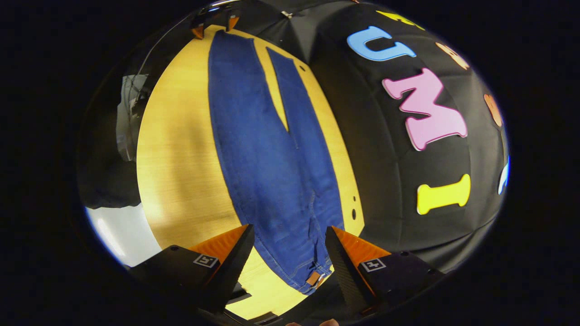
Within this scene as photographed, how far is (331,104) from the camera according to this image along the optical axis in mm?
684

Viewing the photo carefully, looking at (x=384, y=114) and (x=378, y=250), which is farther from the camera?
(x=384, y=114)

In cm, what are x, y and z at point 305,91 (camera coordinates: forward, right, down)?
(50.5, 5.7, -34.1)

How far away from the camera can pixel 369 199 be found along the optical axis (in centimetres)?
62.6

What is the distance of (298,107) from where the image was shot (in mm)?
423

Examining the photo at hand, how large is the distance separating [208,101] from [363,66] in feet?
2.372

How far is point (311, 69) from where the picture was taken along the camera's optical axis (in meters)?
0.698

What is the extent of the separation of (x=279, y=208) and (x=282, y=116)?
0.252 metres

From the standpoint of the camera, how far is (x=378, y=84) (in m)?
0.470

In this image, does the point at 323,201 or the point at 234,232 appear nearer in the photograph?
the point at 234,232

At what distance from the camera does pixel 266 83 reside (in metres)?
0.330

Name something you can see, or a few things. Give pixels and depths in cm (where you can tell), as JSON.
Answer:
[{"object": "pale floor", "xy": [108, 231]}, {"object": "waistband", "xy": [308, 276]}, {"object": "table", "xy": [176, 158], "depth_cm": 14.9}, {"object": "jeans", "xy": [272, 158], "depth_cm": 28.0}]

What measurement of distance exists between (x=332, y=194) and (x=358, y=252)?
36.4 cm

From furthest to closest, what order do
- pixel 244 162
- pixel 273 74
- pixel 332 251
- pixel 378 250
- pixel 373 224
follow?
pixel 373 224
pixel 273 74
pixel 244 162
pixel 332 251
pixel 378 250

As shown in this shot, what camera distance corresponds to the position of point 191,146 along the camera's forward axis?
168mm

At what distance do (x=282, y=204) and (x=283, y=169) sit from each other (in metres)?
0.080

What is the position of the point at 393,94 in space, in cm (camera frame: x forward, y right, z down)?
(43.2, 43.8, -34.9)

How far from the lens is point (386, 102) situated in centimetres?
46.7
